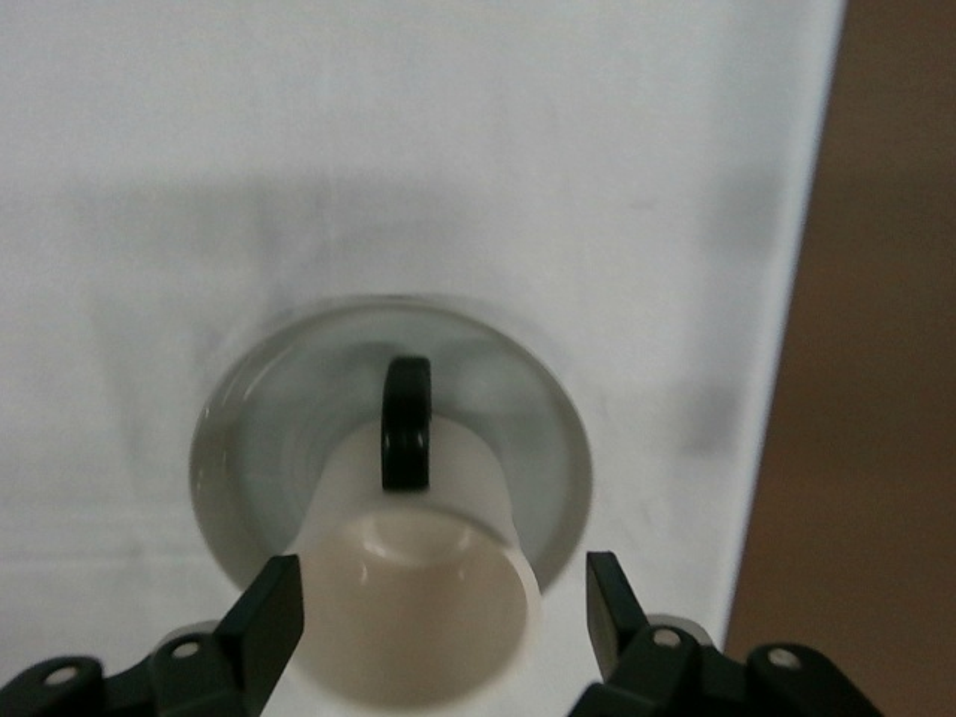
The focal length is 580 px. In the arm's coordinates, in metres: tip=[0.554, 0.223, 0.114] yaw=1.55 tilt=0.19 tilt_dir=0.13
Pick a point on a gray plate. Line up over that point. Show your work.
Gray plate: pixel (508, 389)
Going straight down, the gripper lands at: (446, 495)
Gap right in the image ≈ 0.028 m
Gap up in the image ≈ 0.016 m
Image right, in the arm's axes = (cos(yaw), sin(yaw)) = (cos(1.55), sin(1.55)) = (0.021, 1.000)
Image up, in the arm's axes = (-sin(yaw), cos(yaw)) = (-1.000, 0.021)
Move = gap right · image right + gap up · image up = 0.028 · (0.021, 1.000) + 0.016 · (-1.000, 0.021) = (-0.015, 0.028) m
Goal = tip + move = (0.554, 0.223) + (-0.015, 0.028) = (0.539, 0.251) m
Length of the move = √((-0.015)² + 0.028²) = 0.032 m
Lined up to begin with (within 0.02 m)? 0.032 ≥ 0.02, so no
